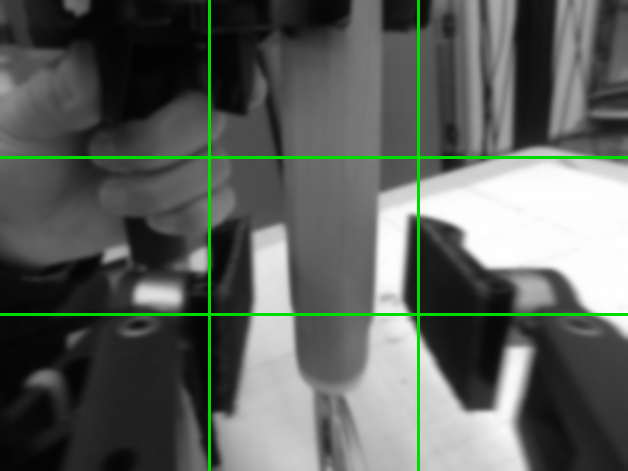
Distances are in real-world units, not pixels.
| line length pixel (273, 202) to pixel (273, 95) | 0.47 meters. |
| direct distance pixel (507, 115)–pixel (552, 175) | 0.93 meters. |
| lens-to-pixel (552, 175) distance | 0.57 meters. |
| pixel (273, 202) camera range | 1.95 meters. |
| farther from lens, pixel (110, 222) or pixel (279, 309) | Pixel (279, 309). |
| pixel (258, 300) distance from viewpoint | 0.43 meters. |
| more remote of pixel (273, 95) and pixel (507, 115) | Pixel (273, 95). |
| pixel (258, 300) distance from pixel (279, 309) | 0.03 meters. |
